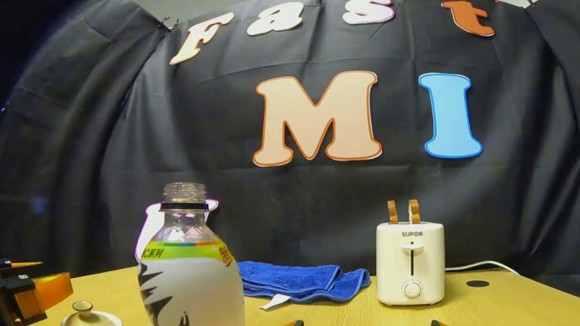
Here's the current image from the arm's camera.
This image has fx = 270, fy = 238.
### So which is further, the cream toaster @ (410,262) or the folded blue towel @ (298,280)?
folded blue towel

